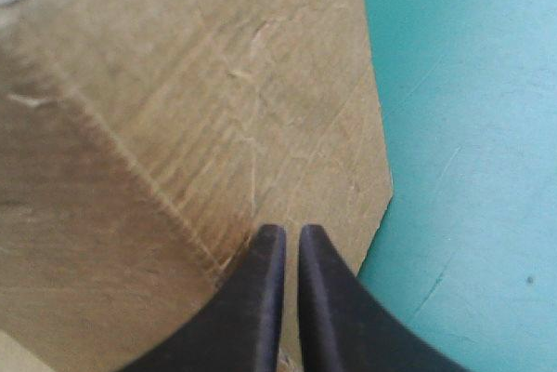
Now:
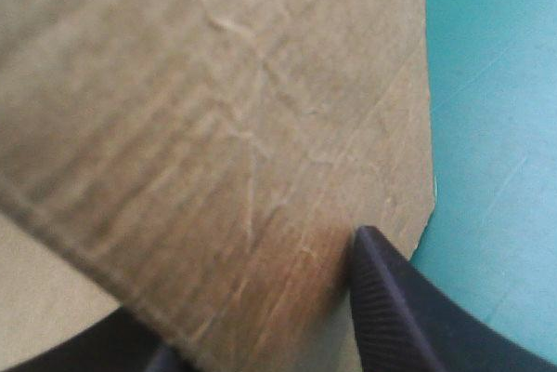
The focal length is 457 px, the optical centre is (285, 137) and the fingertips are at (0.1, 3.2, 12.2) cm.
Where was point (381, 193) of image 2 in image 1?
[345, 182]
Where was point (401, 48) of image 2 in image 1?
[353, 74]
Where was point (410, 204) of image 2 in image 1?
[371, 191]
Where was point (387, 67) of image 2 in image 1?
[344, 88]
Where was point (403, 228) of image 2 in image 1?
[366, 210]
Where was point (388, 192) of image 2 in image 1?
[351, 181]
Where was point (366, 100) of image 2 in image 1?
[329, 113]
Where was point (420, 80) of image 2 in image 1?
[370, 95]
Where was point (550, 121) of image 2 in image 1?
[473, 118]
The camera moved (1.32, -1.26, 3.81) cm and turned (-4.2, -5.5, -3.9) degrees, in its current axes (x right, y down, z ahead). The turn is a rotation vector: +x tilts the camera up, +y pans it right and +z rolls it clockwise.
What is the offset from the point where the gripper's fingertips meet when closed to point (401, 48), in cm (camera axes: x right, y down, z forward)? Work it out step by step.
Match in image 1: (353, 74)
Lens distortion: small
With the camera's turn undone = (353, 74) rotated by (4.2, 5.5, 3.9) degrees = (405, 44)
Shift in x = 405 − 401 = 4 px, too small to triangulate
Depth ≈ 12.3 cm
Right of the camera = (x − centre x) × depth ÷ focal length = (401 − 285) × 12.3 ÷ 457 = 3.1 cm
Down from the camera = (y − centre y) × depth ÷ focal length = (48 − 137) × 12.3 ÷ 457 = -2.4 cm
Offset = (right, down, depth) − fingertips = (3.1, -2.4, 12.3) − (0.1, 3.2, 12.2) = (3.0, -5.6, 0.1) cm
Between the fingers? no
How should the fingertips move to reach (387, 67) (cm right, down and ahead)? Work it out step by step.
Match in image 1: (344, 88)
Lens distortion: small
With the camera's turn undone = (344, 88) rotated by (4.2, 5.5, 3.9) degrees = (395, 58)
Shift in y = 58 − 67 = -9 px, too small to triangulate
Depth ≈ 11.8 cm
Right of the camera = (x − centre x) × depth ÷ focal length = (387 − 285) × 11.8 ÷ 457 = 2.6 cm
Down from the camera = (y − centre y) × depth ÷ focal length = (67 − 137) × 11.8 ÷ 457 = -1.8 cm
Offset = (right, down, depth) − fingertips = (2.6, -1.8, 11.8) − (0.1, 3.2, 12.2) = (2.5, -5.0, -0.4) cm
Between the fingers? no
